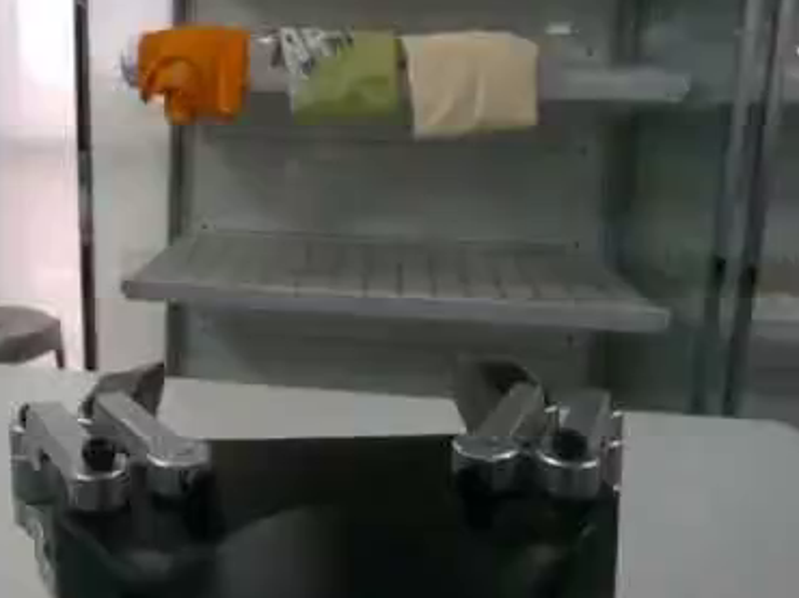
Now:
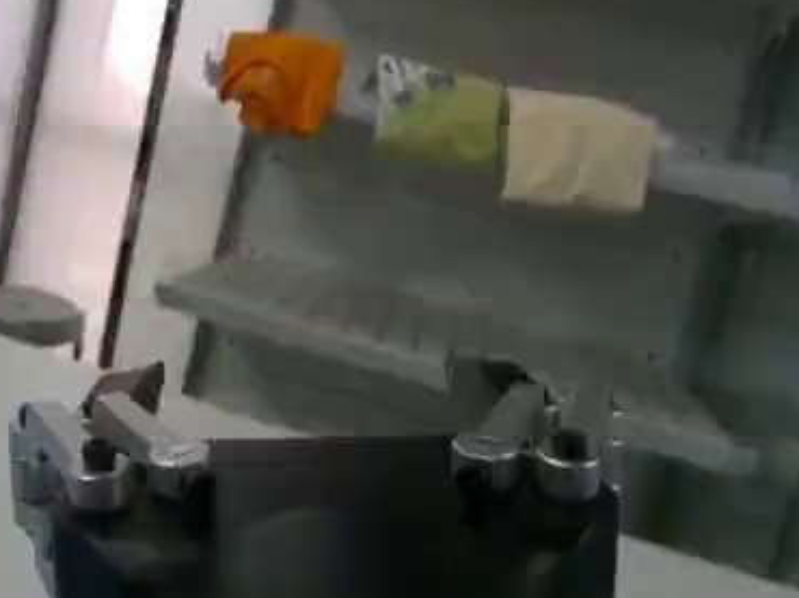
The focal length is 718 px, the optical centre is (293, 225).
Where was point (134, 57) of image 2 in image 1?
[51, 65]
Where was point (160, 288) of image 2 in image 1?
[126, 284]
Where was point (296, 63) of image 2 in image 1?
[206, 52]
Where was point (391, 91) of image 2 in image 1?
[297, 61]
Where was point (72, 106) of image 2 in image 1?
[0, 127]
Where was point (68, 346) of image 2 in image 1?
[50, 354]
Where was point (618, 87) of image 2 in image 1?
[504, 8]
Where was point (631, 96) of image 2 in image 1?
[517, 14]
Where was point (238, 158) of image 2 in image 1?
[172, 150]
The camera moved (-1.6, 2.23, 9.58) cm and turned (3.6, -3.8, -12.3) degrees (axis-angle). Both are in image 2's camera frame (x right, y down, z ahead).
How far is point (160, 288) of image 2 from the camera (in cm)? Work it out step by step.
Match in image 1: (126, 284)
Lens distortion: small
With the camera's turn undone = (126, 284) rotated by (-3.6, 3.8, 12.3) degrees = (161, 297)
Parallax in y = 297 − 288 = 9 px, too small to triangulate
Estimated depth ≈ 116.8 cm
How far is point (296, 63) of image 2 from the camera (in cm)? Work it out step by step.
Match in image 1: (206, 52)
Lens distortion: small
With the camera's turn undone = (206, 52) rotated by (-3.6, 3.8, 12.3) degrees = (288, 90)
Parallax in y = 90 − 63 = 27 px
Pixels from centre = 90 − 225 = -135 px
Depth = (focal length × move down − pixels from centre × move ahead) / parallax = (718 × 2.23 − (-135) × 9.58) / 27 = (1601.14 − (-1293.3)) / 27 = 2894.44 / 27 = 107.2 cm
